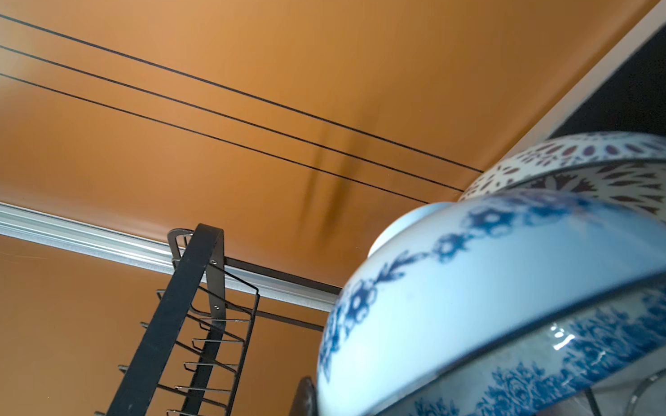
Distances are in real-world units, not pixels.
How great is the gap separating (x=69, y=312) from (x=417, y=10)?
695 millimetres

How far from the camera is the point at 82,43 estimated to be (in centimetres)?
29.4

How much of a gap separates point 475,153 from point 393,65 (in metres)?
0.13

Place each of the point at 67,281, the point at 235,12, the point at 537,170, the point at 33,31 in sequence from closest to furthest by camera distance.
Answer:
the point at 537,170
the point at 235,12
the point at 33,31
the point at 67,281

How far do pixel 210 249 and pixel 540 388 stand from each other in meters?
0.20

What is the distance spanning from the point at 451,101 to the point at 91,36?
347 mm

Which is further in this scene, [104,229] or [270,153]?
[104,229]

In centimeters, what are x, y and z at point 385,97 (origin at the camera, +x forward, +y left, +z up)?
(29.8, -5.0, 10.0)

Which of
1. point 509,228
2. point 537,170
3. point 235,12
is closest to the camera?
point 509,228

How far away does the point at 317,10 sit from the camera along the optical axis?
0.813 feet

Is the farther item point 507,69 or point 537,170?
point 507,69

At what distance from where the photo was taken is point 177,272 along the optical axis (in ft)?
0.63

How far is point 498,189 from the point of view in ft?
0.38

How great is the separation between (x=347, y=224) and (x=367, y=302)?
40.0 centimetres

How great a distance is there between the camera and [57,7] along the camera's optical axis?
0.888 feet

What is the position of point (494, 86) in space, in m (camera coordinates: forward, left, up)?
(0.278, -0.144, 0.101)

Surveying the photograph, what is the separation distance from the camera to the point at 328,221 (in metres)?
0.47

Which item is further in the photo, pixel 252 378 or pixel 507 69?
pixel 252 378

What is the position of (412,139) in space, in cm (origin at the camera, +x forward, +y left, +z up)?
(33.2, -8.6, 6.9)

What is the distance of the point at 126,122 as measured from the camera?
1.201 feet

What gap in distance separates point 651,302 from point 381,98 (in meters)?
0.25

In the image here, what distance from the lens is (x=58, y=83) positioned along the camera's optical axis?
33.3 centimetres

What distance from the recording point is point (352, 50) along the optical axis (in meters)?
0.27
